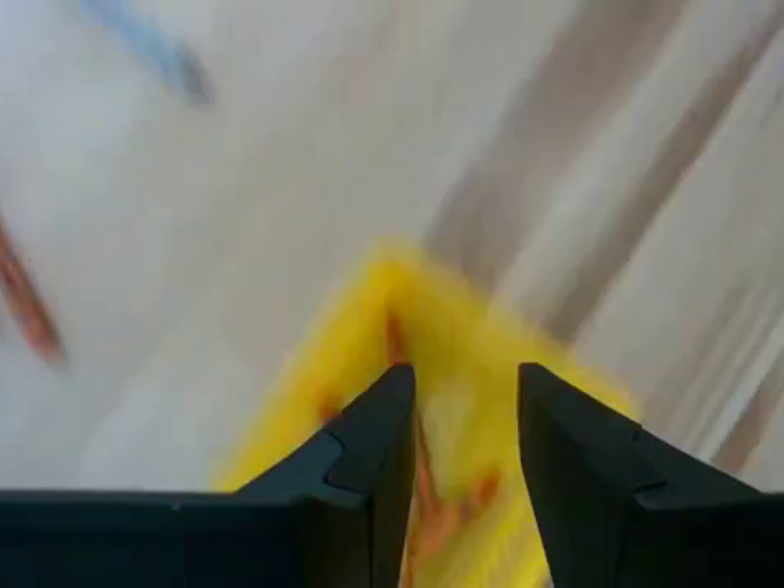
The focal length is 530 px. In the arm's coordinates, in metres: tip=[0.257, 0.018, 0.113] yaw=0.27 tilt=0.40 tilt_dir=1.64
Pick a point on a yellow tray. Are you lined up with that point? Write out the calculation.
Yellow tray: at (410, 309)
Spot straight below the gripper: (422, 353)
Offset right in the image: about -0.006 m
Offset up in the image: about 0.020 m
Image right, in the arm's axes = (cos(yaw), sin(yaw)) = (cos(0.27), sin(0.27)) = (0.964, 0.267)
Image up, in the arm's axes = (-sin(yaw), cos(yaw)) = (-0.267, 0.964)
Move = offset right * image right + offset up * image up = -0.006 * (0.964, 0.267) + 0.020 * (-0.267, 0.964) = (-0.011, 0.018) m
New position = tip + move = (0.257, 0.018) + (-0.011, 0.018) = (0.246, 0.036) m
Length of the move = sqrt((-0.011)^2 + 0.018^2) = 0.021 m
Lined up (within 0.02 m)? 0.021 >= 0.02, so no
